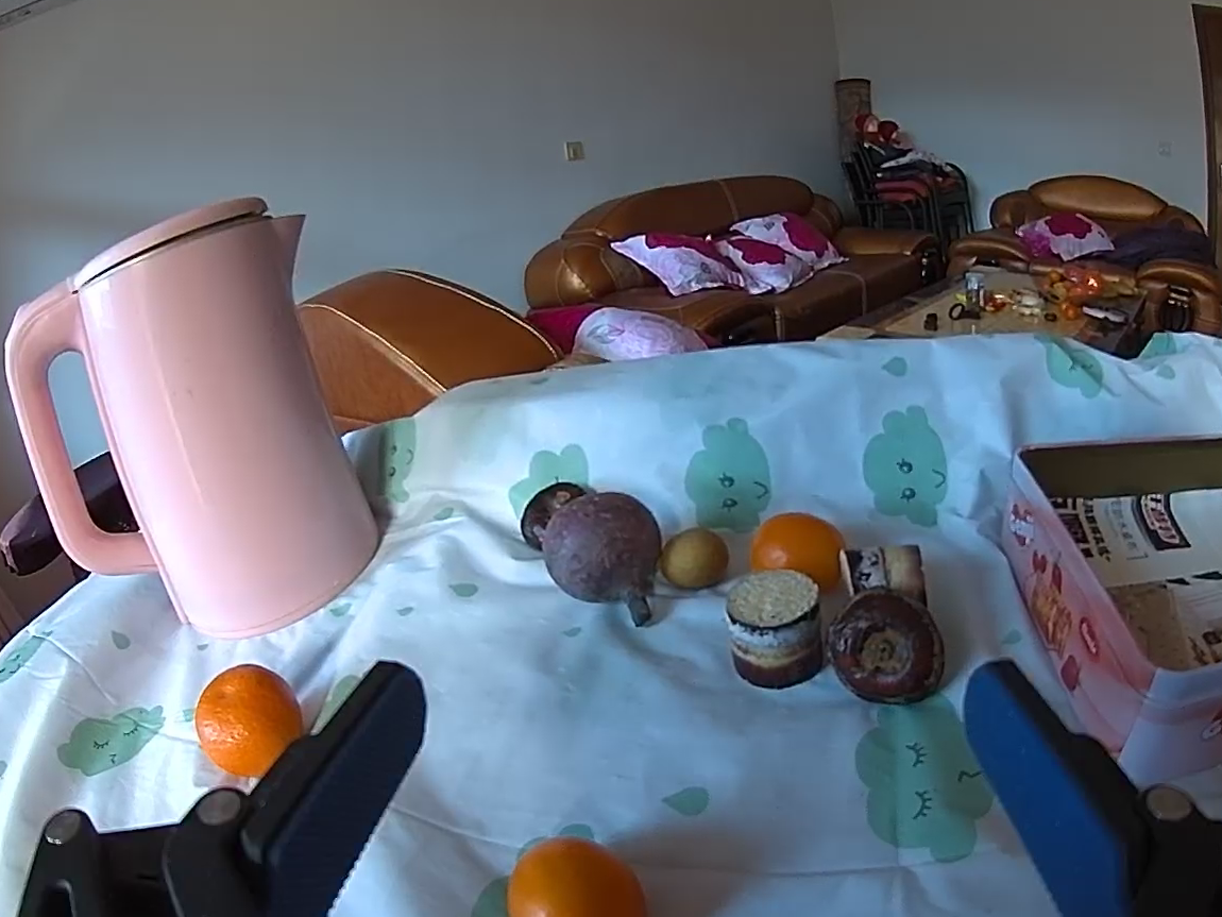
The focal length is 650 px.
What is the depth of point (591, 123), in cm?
266.5
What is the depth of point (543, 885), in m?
0.133
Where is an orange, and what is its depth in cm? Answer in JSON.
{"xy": [578, 903], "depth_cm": 12.9}
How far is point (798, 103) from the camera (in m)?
3.750
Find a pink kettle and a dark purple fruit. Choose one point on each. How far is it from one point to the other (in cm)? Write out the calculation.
Pink kettle: pixel (235, 471), depth ≈ 26.6 cm
Dark purple fruit: pixel (601, 543), depth ≈ 26.1 cm
Difference across the image ≈ 19.3 cm
Depth difference = 26.6 - 26.1 = 0.5 cm
Distance = √(difference across the image² + depth difference²) = √(19.3² + 0.5²) = 19.3 cm
